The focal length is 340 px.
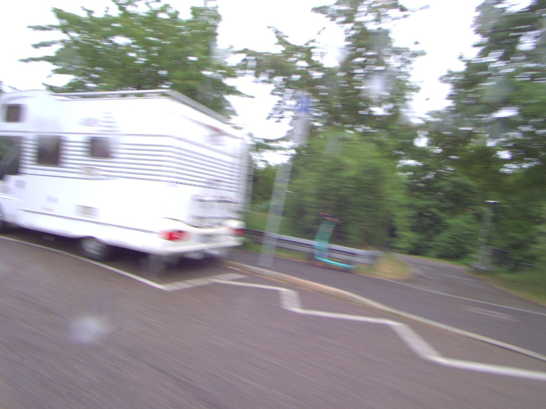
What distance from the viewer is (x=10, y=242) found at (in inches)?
279

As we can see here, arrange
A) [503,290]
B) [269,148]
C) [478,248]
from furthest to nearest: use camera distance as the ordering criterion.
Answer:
[478,248], [269,148], [503,290]

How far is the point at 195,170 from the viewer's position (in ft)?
19.8

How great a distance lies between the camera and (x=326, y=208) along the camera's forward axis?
9.32 m

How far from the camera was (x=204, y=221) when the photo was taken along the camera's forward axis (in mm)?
6056

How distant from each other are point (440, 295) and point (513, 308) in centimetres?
137

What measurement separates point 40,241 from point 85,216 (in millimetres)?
2132

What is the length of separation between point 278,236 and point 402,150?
570 cm

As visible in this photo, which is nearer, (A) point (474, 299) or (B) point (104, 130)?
(B) point (104, 130)

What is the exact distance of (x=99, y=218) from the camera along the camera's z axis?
6104 mm

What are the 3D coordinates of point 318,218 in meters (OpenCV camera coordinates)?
(1.34, 0.40, 9.77)

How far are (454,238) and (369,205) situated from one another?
15.6 metres

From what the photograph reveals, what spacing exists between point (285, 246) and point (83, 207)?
179 inches

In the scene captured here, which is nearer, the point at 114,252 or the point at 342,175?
the point at 114,252

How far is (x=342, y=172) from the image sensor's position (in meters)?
9.31

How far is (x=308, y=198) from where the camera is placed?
30.0ft

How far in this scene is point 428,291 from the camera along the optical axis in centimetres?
703

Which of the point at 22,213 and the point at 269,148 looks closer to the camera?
the point at 22,213

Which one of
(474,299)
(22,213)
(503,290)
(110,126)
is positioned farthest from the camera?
(503,290)

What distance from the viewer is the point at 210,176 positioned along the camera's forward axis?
6439mm

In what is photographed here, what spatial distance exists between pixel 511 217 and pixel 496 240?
323 centimetres

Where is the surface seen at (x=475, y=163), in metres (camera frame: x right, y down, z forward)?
(7.36, -1.43, 11.83)

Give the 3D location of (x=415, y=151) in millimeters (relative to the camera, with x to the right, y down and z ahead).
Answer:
(4769, -1686, 10987)
